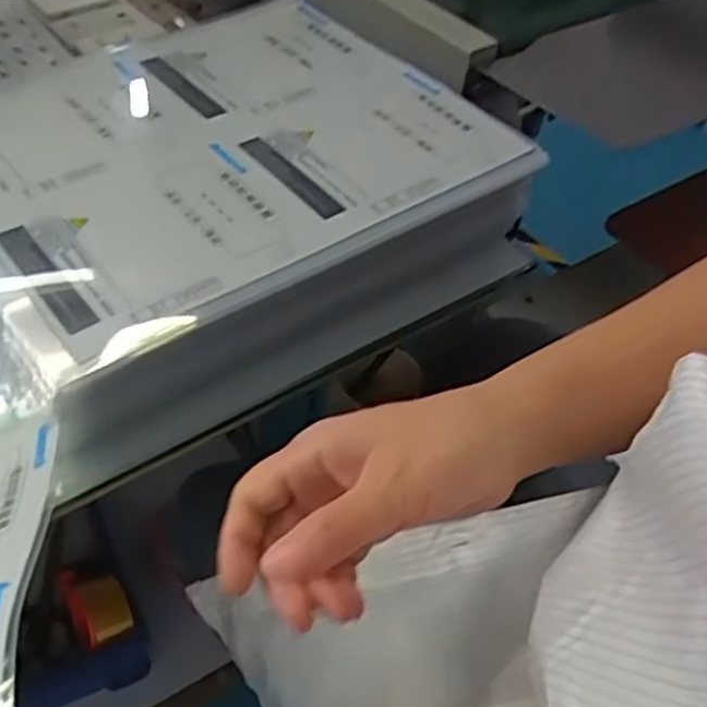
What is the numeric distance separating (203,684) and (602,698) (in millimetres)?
825

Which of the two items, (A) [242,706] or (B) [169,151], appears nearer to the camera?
(B) [169,151]

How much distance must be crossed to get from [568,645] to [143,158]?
16.21 inches

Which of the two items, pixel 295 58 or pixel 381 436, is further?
pixel 295 58

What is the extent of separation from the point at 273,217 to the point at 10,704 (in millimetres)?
341

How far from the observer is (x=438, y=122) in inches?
23.65

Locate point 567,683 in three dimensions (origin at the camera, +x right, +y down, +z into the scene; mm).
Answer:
(67, 105, 243)

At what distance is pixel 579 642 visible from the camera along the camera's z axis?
0.851 ft

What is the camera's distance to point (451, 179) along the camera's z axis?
549mm

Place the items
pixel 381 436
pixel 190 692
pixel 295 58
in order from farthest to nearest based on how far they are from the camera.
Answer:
pixel 190 692
pixel 295 58
pixel 381 436

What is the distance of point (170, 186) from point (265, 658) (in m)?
0.322

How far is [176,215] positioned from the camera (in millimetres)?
488

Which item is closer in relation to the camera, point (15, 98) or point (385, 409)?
point (385, 409)

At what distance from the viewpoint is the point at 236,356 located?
0.483 m

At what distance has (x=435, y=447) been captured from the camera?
300 mm

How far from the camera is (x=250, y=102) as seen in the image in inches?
23.22

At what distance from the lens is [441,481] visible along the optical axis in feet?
0.985

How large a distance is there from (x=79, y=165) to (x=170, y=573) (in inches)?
23.01

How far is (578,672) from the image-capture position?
0.805 ft

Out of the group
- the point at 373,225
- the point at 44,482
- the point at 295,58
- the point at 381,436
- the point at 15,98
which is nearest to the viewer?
the point at 381,436

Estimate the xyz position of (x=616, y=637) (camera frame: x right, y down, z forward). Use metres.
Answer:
(0.084, 0.092, 0.251)

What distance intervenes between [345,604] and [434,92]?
0.439 m

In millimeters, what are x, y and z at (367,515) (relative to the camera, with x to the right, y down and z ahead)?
(5, 63, 291)
